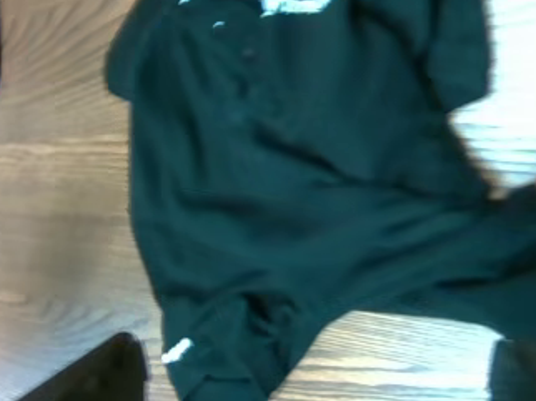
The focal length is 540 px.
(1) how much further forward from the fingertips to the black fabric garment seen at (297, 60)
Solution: Approximately 250 millimetres.
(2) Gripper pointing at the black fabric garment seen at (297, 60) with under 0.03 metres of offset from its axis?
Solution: yes
